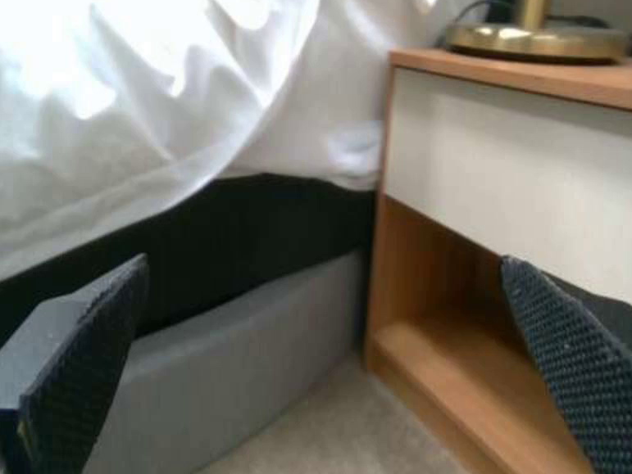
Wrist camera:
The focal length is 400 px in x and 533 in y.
The range from the camera to point (456, 174) is 21.6 inches.
Point (434, 444) sits 26.1 inches from the camera.
Of point (454, 369) and point (538, 11), the lower depth value goes to point (538, 11).
The vector from point (56, 143) to point (456, 174) has a length of 18.5 inches.
